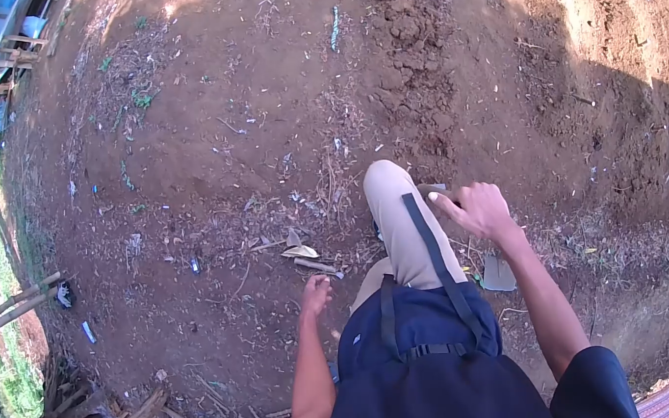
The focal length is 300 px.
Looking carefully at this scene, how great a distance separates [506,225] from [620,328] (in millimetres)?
1788

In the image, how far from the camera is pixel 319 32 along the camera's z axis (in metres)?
1.266

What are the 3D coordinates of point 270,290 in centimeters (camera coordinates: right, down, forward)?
(-33.7, 40.6, 148.0)

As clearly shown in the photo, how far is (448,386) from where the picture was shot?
25.8 cm

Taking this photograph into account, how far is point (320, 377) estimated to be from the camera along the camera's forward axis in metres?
0.439

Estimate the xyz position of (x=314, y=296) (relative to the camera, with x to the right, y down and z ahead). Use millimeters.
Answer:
(-46, 191, 648)

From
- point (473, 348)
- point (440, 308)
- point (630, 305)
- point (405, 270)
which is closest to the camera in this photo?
point (473, 348)

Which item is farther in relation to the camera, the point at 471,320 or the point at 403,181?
the point at 403,181

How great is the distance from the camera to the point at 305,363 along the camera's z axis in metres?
0.465

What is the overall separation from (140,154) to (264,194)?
79.1 centimetres

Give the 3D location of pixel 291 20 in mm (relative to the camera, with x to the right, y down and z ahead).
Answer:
(-239, -918, 1248)

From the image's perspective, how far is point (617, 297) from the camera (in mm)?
1121

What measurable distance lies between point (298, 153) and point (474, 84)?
0.837 metres

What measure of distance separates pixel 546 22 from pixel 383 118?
3.176ft

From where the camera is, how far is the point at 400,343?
42.1 cm

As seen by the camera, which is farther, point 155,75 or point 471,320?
point 155,75

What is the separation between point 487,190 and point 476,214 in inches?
2.23

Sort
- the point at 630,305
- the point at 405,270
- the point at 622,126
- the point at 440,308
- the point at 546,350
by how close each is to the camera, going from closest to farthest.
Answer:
1. the point at 546,350
2. the point at 440,308
3. the point at 405,270
4. the point at 622,126
5. the point at 630,305

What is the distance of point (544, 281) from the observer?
0.333 meters

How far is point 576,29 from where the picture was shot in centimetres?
97.8

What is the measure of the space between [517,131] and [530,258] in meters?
0.995

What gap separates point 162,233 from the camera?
5.381 feet

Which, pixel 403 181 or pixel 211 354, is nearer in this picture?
pixel 403 181
